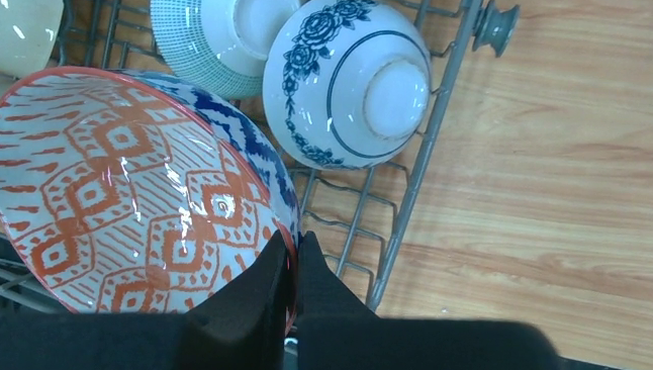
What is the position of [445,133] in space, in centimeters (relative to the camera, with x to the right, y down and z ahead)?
(8.9, -3.9, 33.1)

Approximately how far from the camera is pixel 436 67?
32.4 centimetres

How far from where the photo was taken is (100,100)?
144 mm

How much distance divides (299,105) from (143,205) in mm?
107

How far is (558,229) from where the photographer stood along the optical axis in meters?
0.329

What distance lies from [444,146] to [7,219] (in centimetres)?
27.6

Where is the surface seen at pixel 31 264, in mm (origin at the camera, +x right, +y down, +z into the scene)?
(-113, 30, 163)

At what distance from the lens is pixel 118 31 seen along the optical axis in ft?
1.184

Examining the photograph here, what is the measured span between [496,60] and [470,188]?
0.096 metres

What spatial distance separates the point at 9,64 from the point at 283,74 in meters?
0.209

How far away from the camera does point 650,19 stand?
0.978 ft

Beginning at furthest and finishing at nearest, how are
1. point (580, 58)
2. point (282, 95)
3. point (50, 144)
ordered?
point (580, 58) > point (282, 95) > point (50, 144)

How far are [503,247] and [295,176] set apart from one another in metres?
0.171

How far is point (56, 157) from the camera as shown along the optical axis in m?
0.156

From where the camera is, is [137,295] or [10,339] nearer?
[10,339]

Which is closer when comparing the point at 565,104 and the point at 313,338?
the point at 313,338

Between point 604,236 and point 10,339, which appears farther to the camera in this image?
point 604,236

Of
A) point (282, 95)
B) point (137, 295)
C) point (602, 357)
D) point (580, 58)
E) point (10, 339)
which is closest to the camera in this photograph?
point (10, 339)

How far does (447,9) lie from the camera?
12.48 inches

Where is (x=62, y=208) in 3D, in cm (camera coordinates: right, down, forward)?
(-10.4, 0.9, 16.7)

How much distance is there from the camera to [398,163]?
33.9 centimetres

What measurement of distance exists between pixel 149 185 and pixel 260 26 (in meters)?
0.126

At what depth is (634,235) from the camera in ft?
1.054
